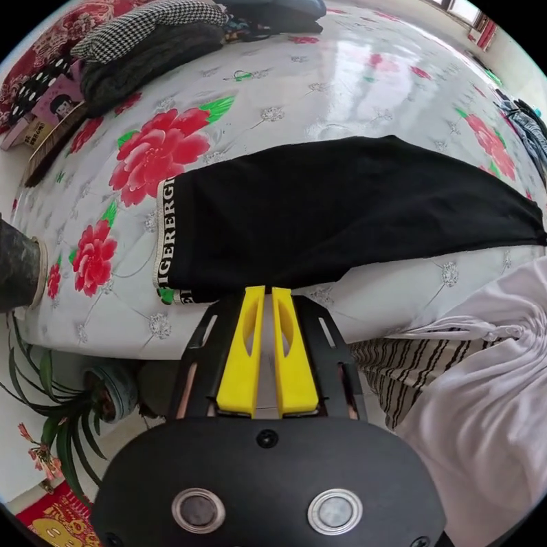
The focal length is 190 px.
black pants visible?
yep
distance pixel 134,175 and pixel 288,115
(Unit: millimeters) Number only.
292
